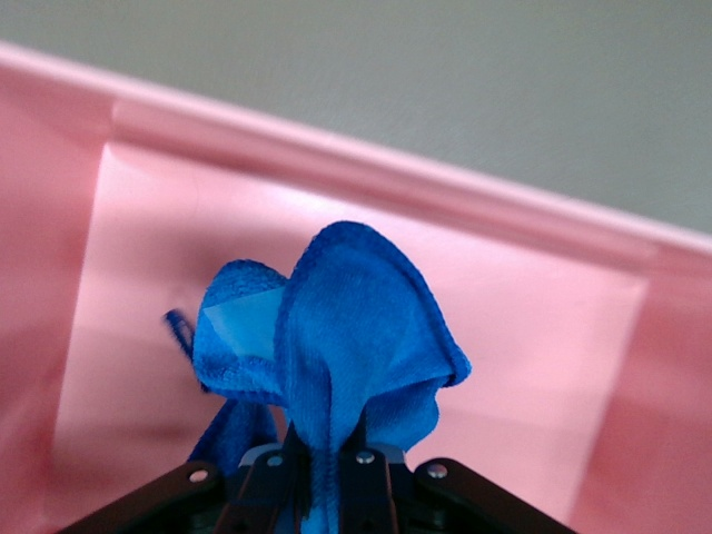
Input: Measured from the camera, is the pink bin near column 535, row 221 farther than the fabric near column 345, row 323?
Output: Yes
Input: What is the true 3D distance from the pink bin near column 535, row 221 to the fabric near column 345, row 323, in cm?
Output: Approximately 13.7 cm.
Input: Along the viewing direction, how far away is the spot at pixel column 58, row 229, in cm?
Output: Approximately 19.9 cm.
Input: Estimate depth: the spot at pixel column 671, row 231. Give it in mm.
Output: Roughly 238 mm.
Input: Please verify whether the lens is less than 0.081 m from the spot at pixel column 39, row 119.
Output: No
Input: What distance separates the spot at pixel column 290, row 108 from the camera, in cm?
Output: Estimated at 21.9 cm.
